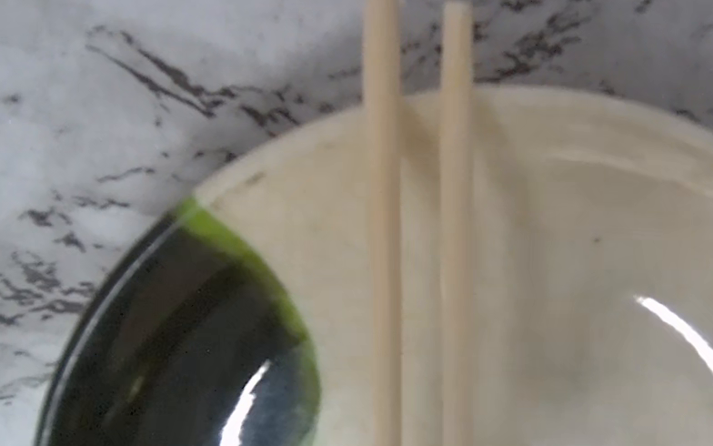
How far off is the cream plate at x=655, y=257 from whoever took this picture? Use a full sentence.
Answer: The estimated depth of the cream plate at x=655, y=257 from the camera is 0.09 meters.
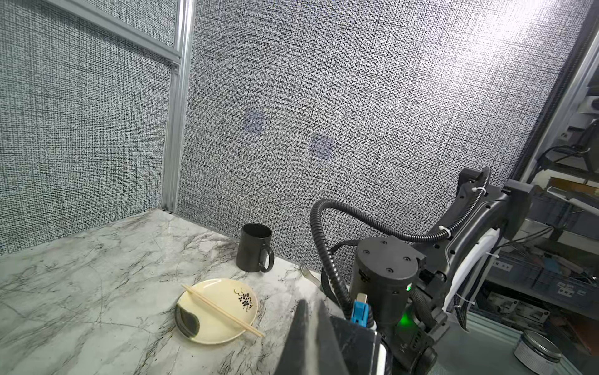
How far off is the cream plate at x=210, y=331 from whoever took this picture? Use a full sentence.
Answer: The estimated depth of the cream plate at x=210, y=331 from the camera is 0.37 meters.
